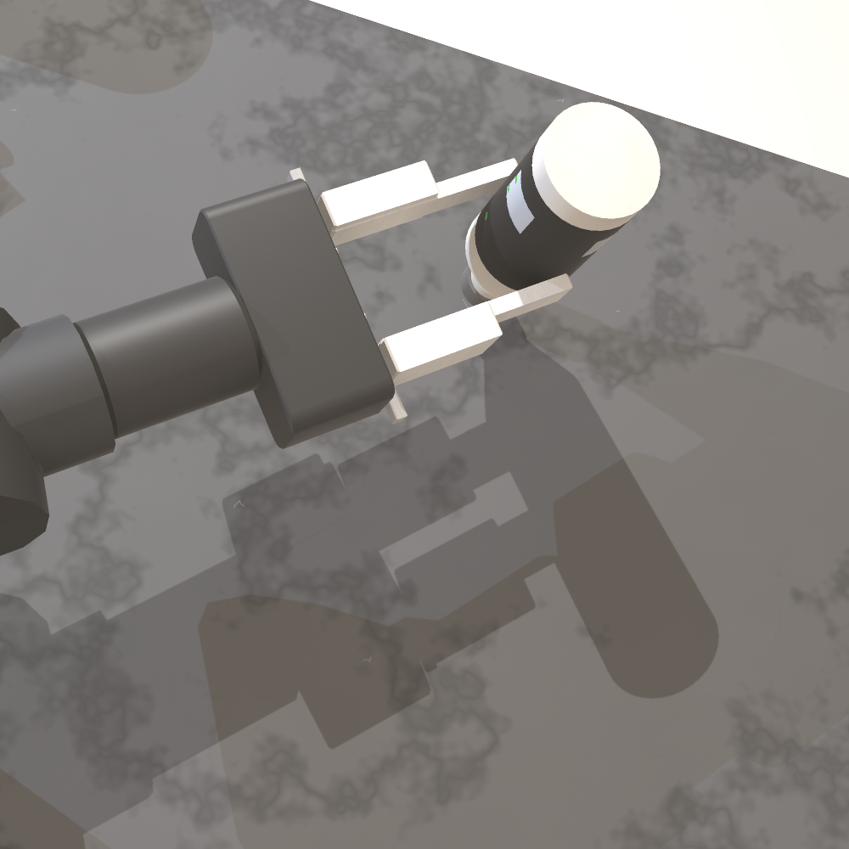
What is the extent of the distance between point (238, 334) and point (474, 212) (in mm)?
247

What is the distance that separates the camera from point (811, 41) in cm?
204.2

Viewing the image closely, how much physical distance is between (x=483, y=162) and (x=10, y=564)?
0.359m

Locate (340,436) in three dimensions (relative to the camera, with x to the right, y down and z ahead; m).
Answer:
(-0.045, 0.007, 0.801)

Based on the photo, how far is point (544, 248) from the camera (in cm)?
70.0

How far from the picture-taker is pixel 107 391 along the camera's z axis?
64.3 cm

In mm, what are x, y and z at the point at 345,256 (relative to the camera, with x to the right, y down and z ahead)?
(-45, -96, 845)

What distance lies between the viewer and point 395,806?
0.725m

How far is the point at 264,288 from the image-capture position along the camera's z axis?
67.6cm

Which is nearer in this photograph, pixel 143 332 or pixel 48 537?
pixel 143 332

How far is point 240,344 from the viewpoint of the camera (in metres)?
0.664

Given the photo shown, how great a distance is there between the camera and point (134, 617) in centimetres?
74.9

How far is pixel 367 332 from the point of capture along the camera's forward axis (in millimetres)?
684

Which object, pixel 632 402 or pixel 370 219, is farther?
pixel 632 402

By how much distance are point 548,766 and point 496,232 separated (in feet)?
0.879

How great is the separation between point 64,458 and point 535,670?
0.878 ft

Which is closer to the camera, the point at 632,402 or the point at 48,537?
the point at 48,537

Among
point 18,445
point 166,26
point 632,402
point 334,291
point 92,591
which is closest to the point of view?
point 18,445

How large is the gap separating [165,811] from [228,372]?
0.718ft

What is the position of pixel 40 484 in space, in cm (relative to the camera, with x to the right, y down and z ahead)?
(-16.5, 2.6, 63.3)

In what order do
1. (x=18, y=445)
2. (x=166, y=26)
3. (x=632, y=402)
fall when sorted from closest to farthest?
(x=18, y=445) < (x=632, y=402) < (x=166, y=26)

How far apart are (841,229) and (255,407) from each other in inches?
14.56

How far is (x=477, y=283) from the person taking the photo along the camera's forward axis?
0.786 m
